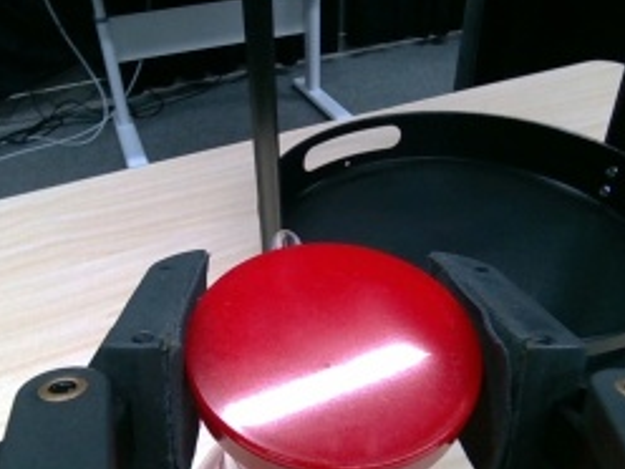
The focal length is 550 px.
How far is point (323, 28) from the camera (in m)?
2.27
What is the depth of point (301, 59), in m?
2.28
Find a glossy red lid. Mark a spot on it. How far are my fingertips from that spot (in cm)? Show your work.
Where the fingertips would meet: pixel (321, 301), depth ≈ 11.2 cm
Glossy red lid: pixel (333, 349), depth ≈ 8.1 cm
Ahead = object depth - fingertip depth = 8.1 - 11.2 = -3.1 cm
Right of the fingertips ≈ -0.1 cm
Down from the fingertips ≈ 0.5 cm
Distance = sqrt(ahead^2 + right^2 + down^2) = sqrt((-3.1)^2 + (-0.1)^2 + 0.5^2) = 3.1 cm
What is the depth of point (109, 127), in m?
2.02
